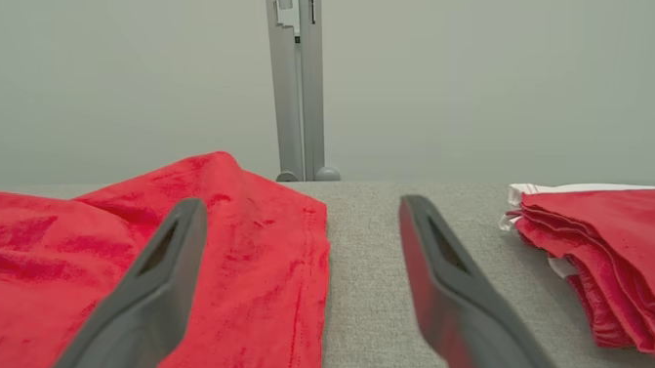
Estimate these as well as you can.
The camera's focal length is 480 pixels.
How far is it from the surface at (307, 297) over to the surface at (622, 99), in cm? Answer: 64.4
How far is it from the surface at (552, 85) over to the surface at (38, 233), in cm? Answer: 68.3
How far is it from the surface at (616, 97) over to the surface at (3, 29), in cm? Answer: 91.9
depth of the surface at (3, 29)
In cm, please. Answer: 68.8
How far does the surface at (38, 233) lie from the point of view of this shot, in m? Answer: 0.301
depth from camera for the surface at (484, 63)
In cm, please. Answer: 70.7
